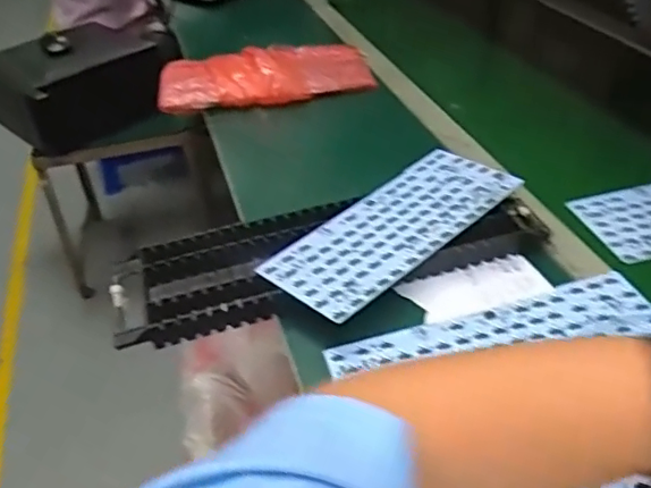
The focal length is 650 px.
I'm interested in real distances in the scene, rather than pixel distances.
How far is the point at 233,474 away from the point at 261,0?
4.899ft

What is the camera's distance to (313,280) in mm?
649

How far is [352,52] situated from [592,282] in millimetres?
669

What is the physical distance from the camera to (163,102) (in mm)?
1038

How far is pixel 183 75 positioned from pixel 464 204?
58.9 centimetres

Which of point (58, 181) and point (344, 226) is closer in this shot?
point (344, 226)

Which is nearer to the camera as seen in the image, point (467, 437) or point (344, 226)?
point (467, 437)

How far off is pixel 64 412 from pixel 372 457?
1967 mm

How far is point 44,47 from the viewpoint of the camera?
5.494 ft

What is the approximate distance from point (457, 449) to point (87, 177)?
1962mm

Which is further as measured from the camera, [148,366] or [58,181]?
[148,366]

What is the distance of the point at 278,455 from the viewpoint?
0.279 m

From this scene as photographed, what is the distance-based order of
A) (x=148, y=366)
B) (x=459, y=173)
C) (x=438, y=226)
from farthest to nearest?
(x=148, y=366), (x=459, y=173), (x=438, y=226)

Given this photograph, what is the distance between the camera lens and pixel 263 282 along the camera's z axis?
0.661 meters

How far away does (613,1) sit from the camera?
1.166 metres

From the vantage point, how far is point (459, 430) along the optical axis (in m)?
0.327

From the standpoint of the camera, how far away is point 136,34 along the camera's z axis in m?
1.997

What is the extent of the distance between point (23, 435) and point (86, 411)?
20.3cm

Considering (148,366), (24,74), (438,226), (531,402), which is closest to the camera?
(531,402)

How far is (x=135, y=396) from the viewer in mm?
2175

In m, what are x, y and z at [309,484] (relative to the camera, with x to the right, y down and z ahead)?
(-0.007, 0.096, 0.261)

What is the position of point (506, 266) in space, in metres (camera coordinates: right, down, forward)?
(0.192, 0.023, 0.694)

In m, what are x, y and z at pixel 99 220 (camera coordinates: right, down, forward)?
(-0.738, -0.076, 2.134)
